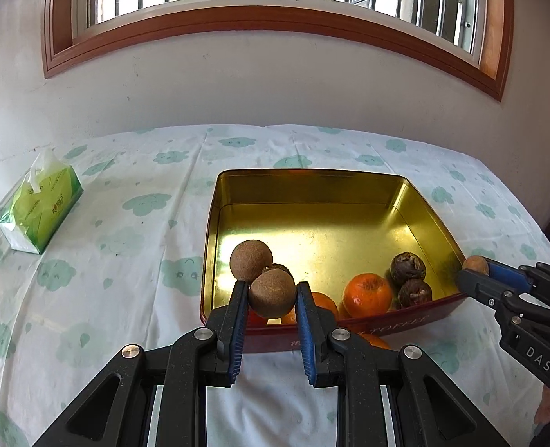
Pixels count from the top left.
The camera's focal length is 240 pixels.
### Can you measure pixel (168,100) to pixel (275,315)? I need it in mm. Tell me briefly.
The distance of pixel (168,100) from pixel (275,315) is about 634 mm.

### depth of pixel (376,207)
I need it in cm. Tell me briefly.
Looking through the camera, pixel (376,207) is about 30.4 cm away.

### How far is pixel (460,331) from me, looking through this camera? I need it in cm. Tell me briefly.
Pixel (460,331) appears at a camera distance of 17.3 cm.

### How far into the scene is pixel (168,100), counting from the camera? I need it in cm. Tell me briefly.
Seen from the camera, pixel (168,100) lies at a depth of 53.6 cm.

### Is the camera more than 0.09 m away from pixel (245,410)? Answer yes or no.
Yes

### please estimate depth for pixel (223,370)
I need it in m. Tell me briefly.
The depth of pixel (223,370) is 0.064 m.

